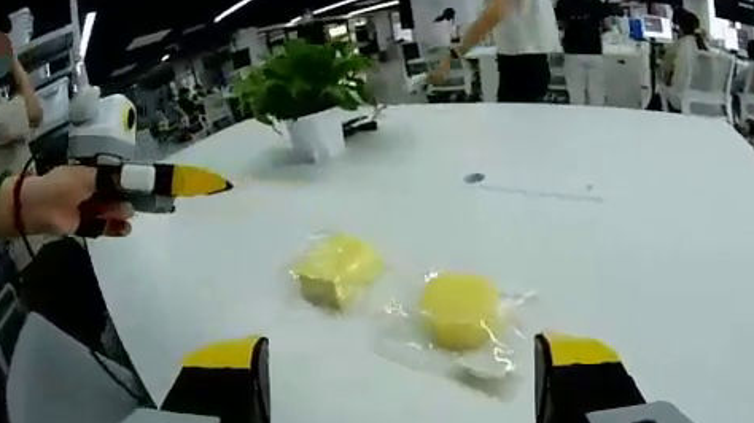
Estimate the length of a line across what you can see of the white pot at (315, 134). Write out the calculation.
Real size ≈ 13.7 cm
Edges: (291, 145), (340, 131)
Size in the image = sqrt((340 - 291)^2 + (145 - 131)^2) = 51 px
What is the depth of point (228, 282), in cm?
44.9
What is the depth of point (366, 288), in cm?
39.1
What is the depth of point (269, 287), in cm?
42.7
